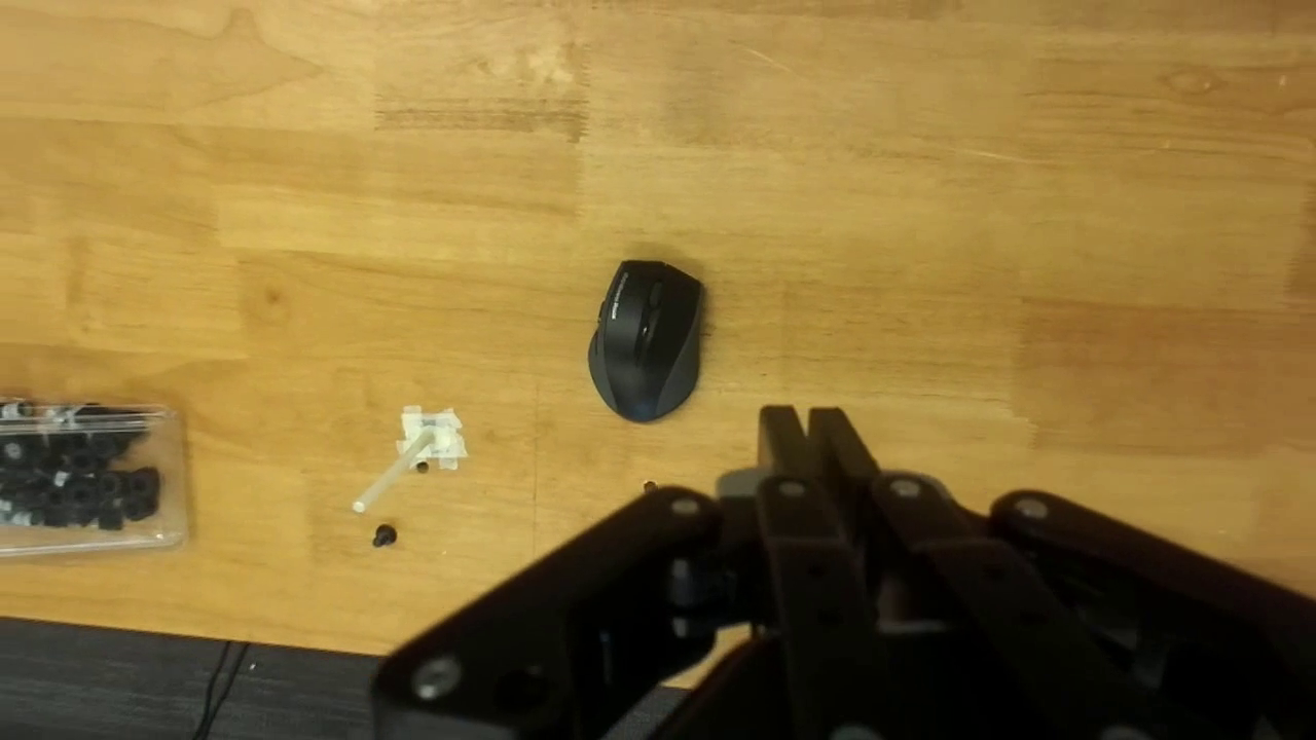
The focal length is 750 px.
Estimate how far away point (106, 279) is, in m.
0.519
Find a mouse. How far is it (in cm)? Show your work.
Position in the image: (651, 309)
Endpoints: (639, 422), (651, 261)
Apparent size = √((651 − 639)² + (422 − 261)²) = 161 px
Actual size ≈ 10.1 cm
Depth = focal length × actual size / apparent size = 750 × 10.1 / 161 = 47.0 cm
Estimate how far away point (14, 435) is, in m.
0.537
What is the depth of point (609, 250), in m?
0.479
